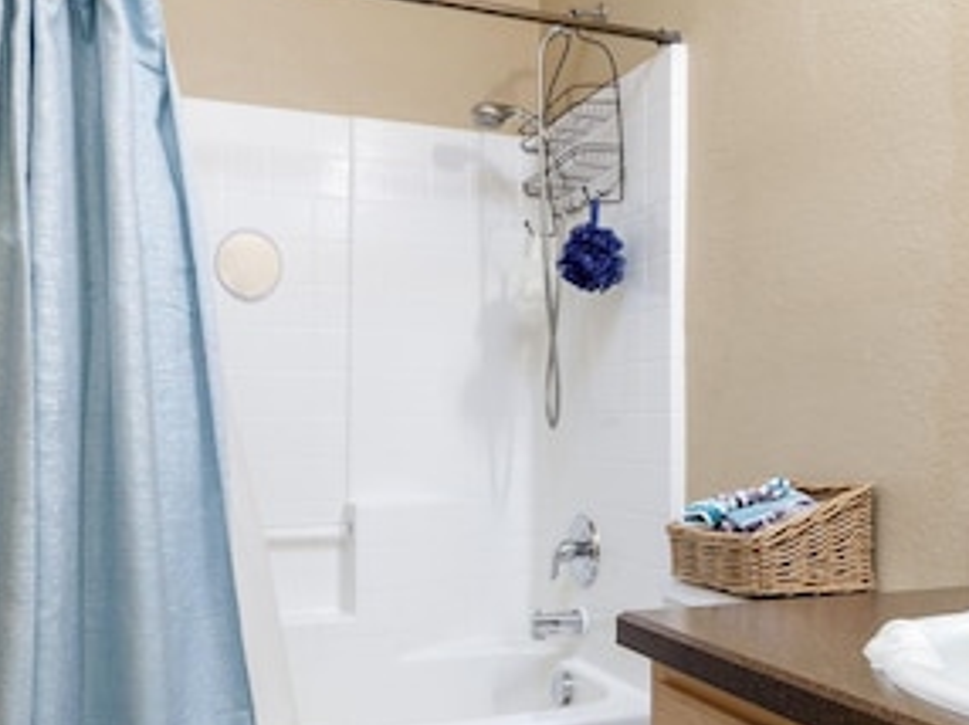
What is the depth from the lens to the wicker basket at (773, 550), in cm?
146.2
